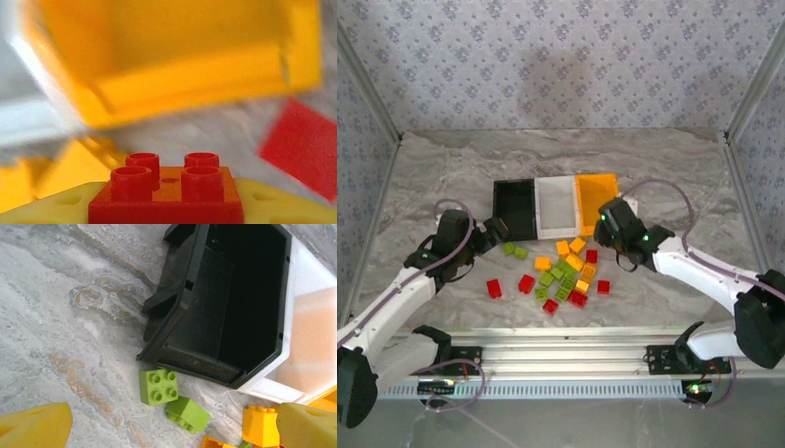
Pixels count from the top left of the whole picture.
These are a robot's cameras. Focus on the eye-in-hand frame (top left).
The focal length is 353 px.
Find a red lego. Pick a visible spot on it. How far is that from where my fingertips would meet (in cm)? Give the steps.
Where the fingertips would meet: at (167, 198), depth ≈ 9.3 cm
Red lego: at (167, 209), depth ≈ 6.9 cm
Forward = object depth − fingertip depth = 6.9 − 9.3 = -2.4 cm
Right of the fingertips ≈ 0.0 cm
Down from the fingertips ≈ -0.7 cm
Distance = √(forward² + right² + down²) = √((-2.4)² + 0.0² + (-0.7)²) = 2.5 cm
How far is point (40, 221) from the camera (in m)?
0.071
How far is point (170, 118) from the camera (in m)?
0.209
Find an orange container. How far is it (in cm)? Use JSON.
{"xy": [189, 78], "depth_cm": 16.7}
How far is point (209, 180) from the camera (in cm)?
7.2
